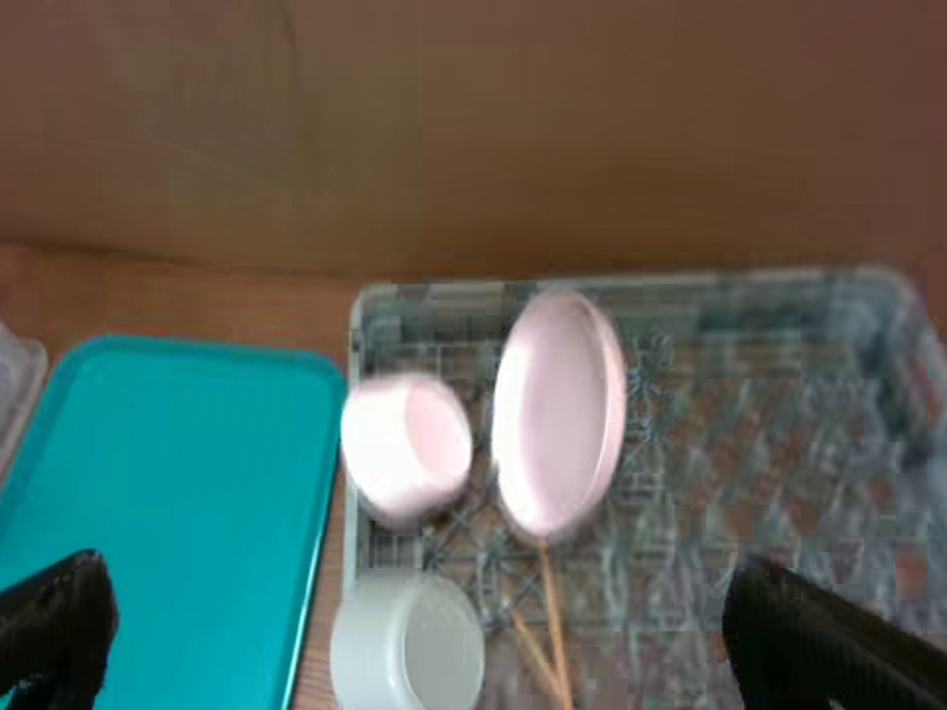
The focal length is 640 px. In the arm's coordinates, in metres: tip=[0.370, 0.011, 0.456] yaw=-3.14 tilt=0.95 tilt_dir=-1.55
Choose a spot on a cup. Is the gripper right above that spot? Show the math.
Cup: at (407, 639)
Spot straight below the gripper: (432, 694)
Error right in the picture: about -0.015 m
Error up in the picture: about 0.027 m
Picture right, in the arm's axes = (cos(yaw), sin(yaw)) = (cos(-3.14), sin(-3.14)) = (-1.000, -0.002)
Picture up, in the arm's axes = (-sin(yaw), cos(yaw)) = (0.002, -1.000)
Move = error right * picture right + error up * picture up = -0.015 * (-1.000, -0.002) + 0.027 * (0.002, -1.000) = (0.015, -0.027) m
New position = tip + move = (0.370, 0.011) + (0.015, -0.027) = (0.385, -0.016) m
Length of the move = sqrt(0.015^2 + (-0.027)^2) = 0.031 m
Lined up (within 0.02 m)? 0.031 >= 0.02, so no
